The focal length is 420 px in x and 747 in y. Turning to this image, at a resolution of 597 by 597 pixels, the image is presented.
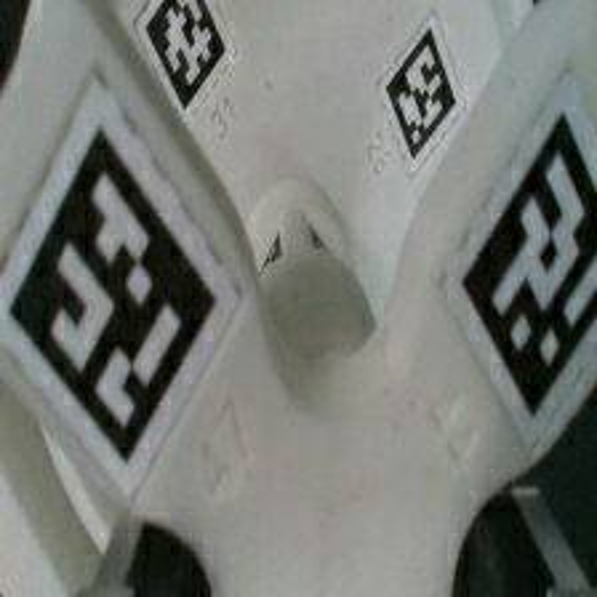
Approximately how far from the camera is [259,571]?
0.068 meters

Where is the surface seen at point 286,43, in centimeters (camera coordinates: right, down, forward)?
(-0.6, -5.2, 15.5)

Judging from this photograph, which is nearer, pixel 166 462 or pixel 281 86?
pixel 166 462

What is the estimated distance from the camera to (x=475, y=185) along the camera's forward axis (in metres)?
0.056

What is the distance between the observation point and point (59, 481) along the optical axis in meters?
0.166

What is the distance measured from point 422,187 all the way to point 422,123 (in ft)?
0.048

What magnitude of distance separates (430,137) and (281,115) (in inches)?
2.34

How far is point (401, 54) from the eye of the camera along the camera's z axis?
160mm

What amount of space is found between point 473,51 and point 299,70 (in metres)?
0.067

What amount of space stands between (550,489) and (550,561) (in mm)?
167

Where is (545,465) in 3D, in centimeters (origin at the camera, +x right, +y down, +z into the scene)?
(11.9, 4.7, 20.7)

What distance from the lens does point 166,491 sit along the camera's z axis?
6.2 cm

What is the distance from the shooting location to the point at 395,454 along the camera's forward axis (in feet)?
0.216

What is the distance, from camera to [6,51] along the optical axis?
14.5cm

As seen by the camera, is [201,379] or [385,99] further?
[385,99]

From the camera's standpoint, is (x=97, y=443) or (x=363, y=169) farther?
(x=363, y=169)

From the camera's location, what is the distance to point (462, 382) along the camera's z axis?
6.2cm

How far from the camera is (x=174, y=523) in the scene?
0.064 m

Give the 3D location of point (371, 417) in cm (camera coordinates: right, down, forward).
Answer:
(1.1, 1.1, 6.5)

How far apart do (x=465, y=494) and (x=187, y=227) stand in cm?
4.9

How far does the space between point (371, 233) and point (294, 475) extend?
0.116 metres
